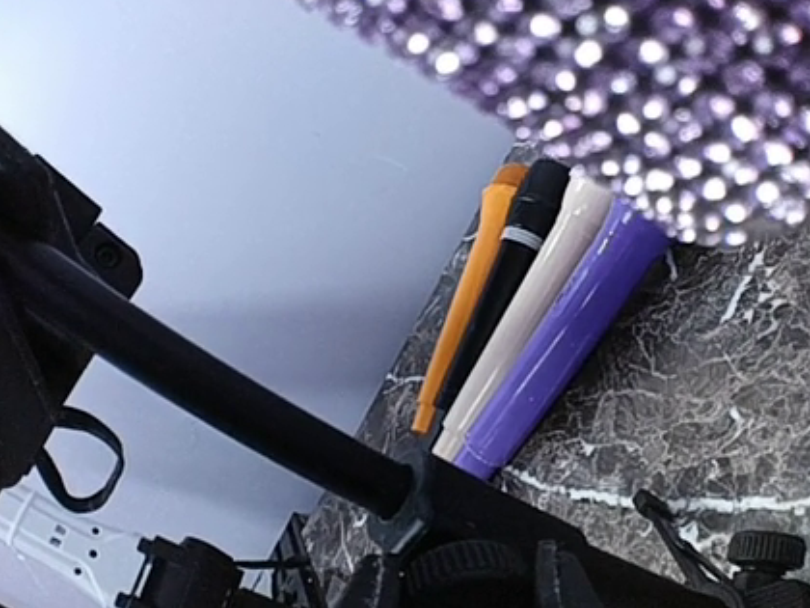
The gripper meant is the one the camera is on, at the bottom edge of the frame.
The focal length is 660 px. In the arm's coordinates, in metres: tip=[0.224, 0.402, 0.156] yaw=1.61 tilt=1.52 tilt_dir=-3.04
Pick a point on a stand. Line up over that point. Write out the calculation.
Stand: pixel (479, 568)
Going straight down, the gripper lands at: (466, 582)
Offset right in the picture ~ 0.007 m
Offset up in the picture ~ -0.002 m
Picture right, in the arm's axes = (cos(yaw), sin(yaw)) = (cos(1.61), sin(1.61)) = (-0.039, 0.999)
Picture up, in the arm's axes = (-sin(yaw), cos(yaw)) = (-0.999, -0.039)
Move = offset right * picture right + offset up * picture up = 0.007 * (-0.039, 0.999) + (-0.002) * (-0.999, -0.039) = (0.002, 0.007) m
New position = tip + move = (0.224, 0.402) + (0.002, 0.007) = (0.226, 0.409) m
Length of the move = sqrt(0.002**2 + 0.007**2) = 0.007 m
Already lined up (within 0.02 m)? 0.007 < 0.02, so yes
